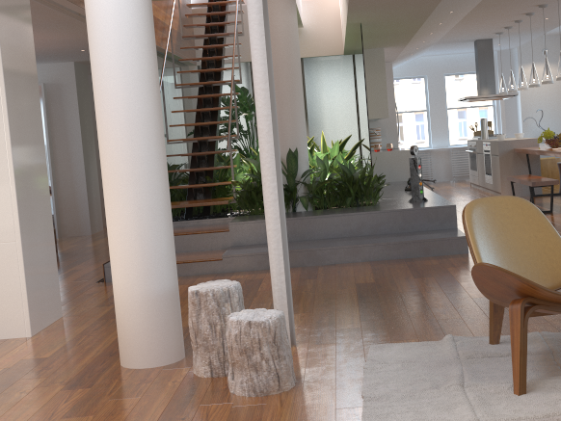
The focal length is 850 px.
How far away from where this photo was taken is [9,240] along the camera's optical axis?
538cm

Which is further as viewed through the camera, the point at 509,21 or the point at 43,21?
the point at 509,21

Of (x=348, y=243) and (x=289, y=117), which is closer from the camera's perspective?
(x=348, y=243)

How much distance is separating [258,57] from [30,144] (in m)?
2.00

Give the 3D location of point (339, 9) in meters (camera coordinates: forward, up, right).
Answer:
(12.48, 2.96, 0.87)

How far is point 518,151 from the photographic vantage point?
1194 cm

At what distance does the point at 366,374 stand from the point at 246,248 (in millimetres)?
3920

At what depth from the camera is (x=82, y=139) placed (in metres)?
11.9

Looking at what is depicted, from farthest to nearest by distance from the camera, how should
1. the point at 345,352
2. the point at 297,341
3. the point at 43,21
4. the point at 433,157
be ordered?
the point at 433,157 → the point at 43,21 → the point at 297,341 → the point at 345,352

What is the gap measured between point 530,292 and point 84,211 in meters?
9.30

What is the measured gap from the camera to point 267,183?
14.5 feet

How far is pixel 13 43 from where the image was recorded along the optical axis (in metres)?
5.49

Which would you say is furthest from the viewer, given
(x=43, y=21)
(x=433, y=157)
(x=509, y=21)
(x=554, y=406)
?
(x=433, y=157)

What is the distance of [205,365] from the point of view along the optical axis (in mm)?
4089

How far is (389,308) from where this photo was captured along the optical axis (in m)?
5.24

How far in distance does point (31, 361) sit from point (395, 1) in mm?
4677

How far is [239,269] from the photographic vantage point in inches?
288

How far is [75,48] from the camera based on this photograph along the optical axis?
10.3 meters

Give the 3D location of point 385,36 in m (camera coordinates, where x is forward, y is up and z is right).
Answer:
(10.46, 2.16, 1.29)

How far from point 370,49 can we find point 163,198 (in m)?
8.08

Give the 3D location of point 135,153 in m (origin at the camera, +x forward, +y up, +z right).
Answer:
(4.29, 0.28, -0.71)

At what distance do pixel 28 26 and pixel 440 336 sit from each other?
11.1 ft

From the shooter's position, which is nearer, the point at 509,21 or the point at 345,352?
the point at 345,352
